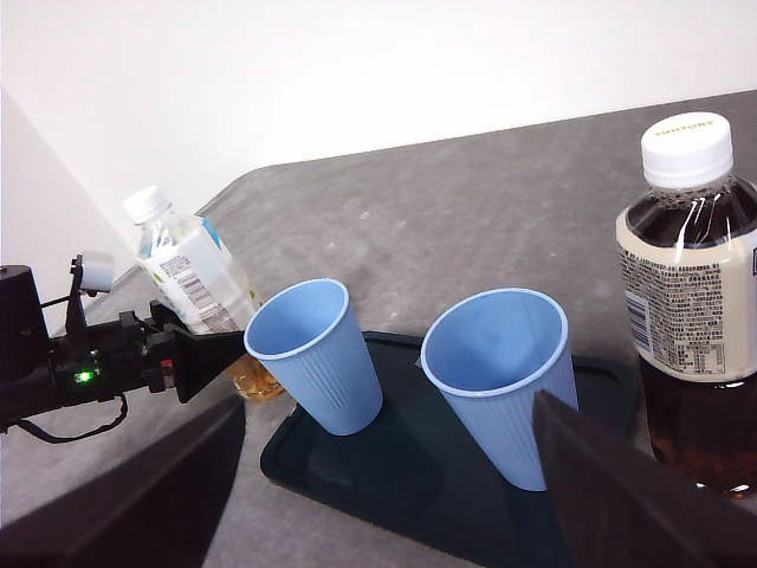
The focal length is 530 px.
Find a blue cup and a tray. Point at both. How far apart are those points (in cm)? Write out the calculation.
Blue cup: at (495, 349), depth ≈ 34.2 cm
Tray: at (411, 473), depth ≈ 37.3 cm
Difference across the image ≈ 10.5 cm
Depth difference = 37.3 - 34.2 = 3.1 cm
Distance = sqrt(difference across the image^2 + depth difference^2) = sqrt(10.5^2 + 3.1^2) = 10.9 cm
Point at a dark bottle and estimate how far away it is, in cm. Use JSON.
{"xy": [687, 239], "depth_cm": 20.4}
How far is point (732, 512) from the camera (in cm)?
7.4
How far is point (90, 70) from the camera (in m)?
1.00
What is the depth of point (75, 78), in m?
1.04
